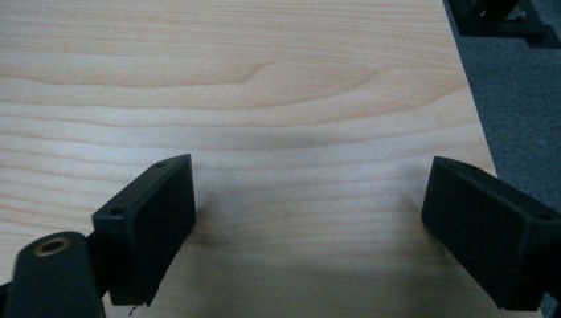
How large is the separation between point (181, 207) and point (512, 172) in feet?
3.21

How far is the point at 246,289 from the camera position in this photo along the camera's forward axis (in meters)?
0.09

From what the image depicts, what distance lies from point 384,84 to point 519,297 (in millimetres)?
92

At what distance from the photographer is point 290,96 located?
12.6 cm

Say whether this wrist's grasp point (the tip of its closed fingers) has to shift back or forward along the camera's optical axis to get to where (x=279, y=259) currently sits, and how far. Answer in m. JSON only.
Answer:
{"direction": "back", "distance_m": 0.018}

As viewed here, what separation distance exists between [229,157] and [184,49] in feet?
0.21

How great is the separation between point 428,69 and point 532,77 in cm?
114.7

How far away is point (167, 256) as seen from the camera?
2.87 inches

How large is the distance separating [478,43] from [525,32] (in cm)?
17.0

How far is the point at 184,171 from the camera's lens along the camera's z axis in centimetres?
8.2

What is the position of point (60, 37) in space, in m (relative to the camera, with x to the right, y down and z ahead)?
(-0.111, -0.062, 0.144)

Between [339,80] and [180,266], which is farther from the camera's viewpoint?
[339,80]

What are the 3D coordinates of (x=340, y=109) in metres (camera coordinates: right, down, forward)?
(0.026, -0.021, 0.122)

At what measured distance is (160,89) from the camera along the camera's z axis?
0.13 meters

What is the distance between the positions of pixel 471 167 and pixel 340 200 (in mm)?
42

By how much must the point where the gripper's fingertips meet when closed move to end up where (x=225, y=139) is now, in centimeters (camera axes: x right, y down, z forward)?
(-3.1, -1.6, 0.3)

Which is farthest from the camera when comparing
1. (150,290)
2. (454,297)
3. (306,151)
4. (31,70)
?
(31,70)

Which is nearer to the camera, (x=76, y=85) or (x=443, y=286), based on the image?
(x=443, y=286)

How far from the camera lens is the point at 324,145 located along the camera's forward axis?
0.11 m

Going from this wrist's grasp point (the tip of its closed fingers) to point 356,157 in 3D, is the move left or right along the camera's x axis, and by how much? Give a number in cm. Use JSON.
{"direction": "right", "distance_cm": 2.1}

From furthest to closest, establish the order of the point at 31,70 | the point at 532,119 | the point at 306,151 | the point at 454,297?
the point at 532,119, the point at 31,70, the point at 306,151, the point at 454,297

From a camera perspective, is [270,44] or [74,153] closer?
[74,153]

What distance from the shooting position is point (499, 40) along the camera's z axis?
1.03m

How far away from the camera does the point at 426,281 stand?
0.09 metres

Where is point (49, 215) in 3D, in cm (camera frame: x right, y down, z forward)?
(-8.2, 2.0, 10.2)

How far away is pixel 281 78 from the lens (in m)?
0.13

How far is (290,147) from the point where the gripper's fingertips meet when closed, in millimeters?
14
